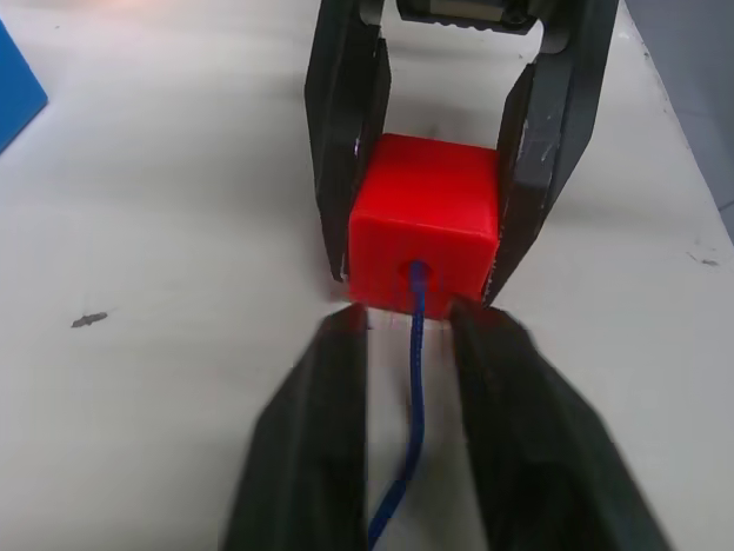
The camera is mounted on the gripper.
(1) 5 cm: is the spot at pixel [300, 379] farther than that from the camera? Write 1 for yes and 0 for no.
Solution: 1
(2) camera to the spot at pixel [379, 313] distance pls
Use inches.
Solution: The camera is 4.3 in from the spot at pixel [379, 313].
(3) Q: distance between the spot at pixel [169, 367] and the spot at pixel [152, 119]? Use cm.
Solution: Estimated: 8.6 cm.
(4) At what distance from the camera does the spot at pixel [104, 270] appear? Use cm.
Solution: Depth: 11.4 cm.
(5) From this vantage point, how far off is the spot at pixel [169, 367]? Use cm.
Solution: About 10.1 cm from the camera.
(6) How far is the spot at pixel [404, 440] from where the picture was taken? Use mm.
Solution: Estimated at 91 mm.
